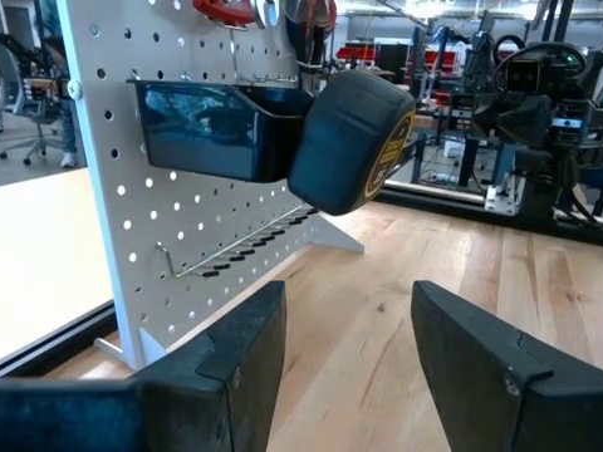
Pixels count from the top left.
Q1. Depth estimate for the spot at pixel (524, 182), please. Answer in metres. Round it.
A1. 0.70 m

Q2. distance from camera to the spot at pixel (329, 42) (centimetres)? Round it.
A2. 49 cm

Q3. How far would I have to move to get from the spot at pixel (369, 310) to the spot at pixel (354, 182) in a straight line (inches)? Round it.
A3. 9 in

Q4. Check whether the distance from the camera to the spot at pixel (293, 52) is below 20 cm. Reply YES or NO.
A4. NO

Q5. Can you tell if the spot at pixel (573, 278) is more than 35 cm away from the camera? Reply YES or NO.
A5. YES

